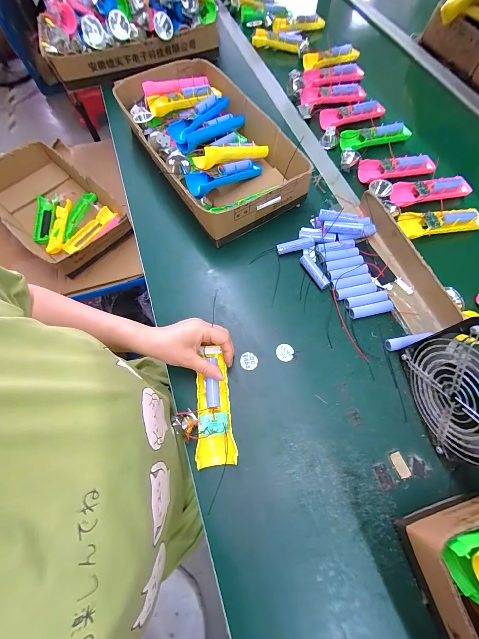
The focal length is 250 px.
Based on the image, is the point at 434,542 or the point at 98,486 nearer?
the point at 98,486

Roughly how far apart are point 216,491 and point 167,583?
2.733 feet

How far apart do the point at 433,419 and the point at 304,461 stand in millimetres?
174

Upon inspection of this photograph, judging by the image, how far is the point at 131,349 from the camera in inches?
12.70

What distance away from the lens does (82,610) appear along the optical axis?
0.15 meters

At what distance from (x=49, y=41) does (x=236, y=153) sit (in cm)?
54.5

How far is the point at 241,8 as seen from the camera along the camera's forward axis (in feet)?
2.66

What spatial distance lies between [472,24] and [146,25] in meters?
0.78

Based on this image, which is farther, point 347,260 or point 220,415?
point 347,260

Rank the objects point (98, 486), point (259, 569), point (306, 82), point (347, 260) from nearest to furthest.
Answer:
point (98, 486) < point (259, 569) < point (347, 260) < point (306, 82)

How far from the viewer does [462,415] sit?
278 millimetres

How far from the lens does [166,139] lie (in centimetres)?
51.3

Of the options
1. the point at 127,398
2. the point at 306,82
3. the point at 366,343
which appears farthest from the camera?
the point at 306,82

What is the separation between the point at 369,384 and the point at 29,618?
0.39 meters

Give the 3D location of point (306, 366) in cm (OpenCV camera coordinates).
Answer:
(10.2, 7.2, 38.3)

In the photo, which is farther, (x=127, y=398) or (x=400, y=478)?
(x=400, y=478)

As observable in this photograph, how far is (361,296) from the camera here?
1.349 feet

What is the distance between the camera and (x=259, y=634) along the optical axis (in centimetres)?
27.4

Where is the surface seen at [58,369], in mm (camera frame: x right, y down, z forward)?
(-130, 36, 184)

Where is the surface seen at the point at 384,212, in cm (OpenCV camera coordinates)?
(24.9, -18.1, 43.2)

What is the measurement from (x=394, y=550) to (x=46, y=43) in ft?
3.74

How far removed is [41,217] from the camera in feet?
2.44

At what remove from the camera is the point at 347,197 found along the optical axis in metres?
0.50
